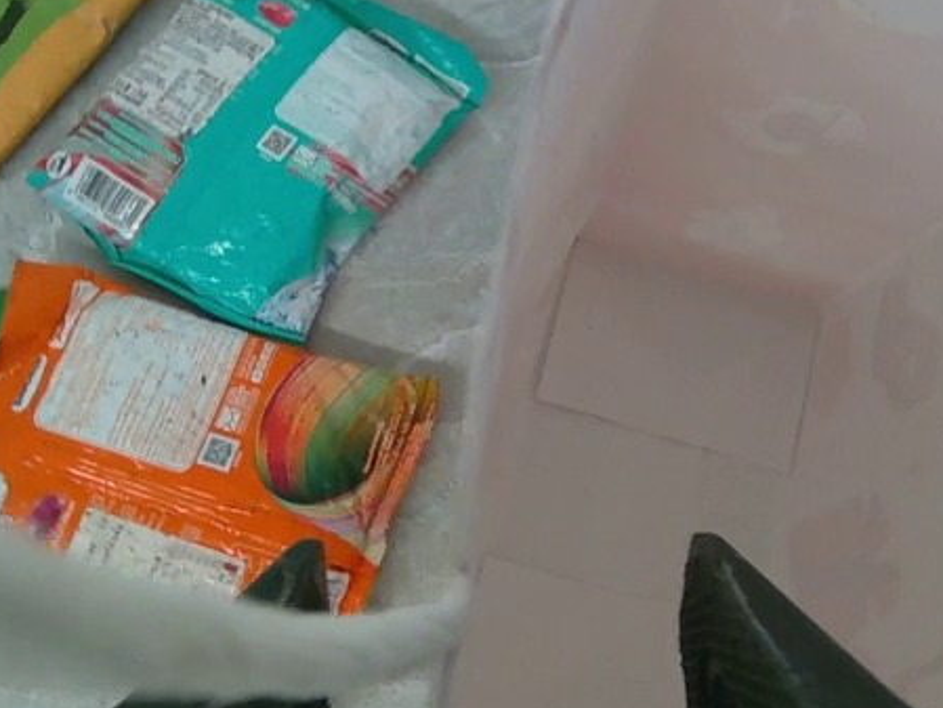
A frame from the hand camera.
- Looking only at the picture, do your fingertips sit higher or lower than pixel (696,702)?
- The fingertips are higher in the picture.
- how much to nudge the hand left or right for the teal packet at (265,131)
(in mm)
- Taken left-right from the claw, the teal packet at (265,131) is located 95 mm left.
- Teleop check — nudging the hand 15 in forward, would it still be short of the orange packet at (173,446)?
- no
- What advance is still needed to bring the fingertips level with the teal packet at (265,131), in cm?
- The axial distance from the jaws to the teal packet at (265,131) is 24.9 cm.
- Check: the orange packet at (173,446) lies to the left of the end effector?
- yes
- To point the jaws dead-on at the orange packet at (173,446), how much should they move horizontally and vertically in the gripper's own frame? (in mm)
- Aligning the claw with the orange packet at (173,446) in the gripper's own frame takes 118 mm left and 109 mm down.
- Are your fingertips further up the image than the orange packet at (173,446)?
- No.
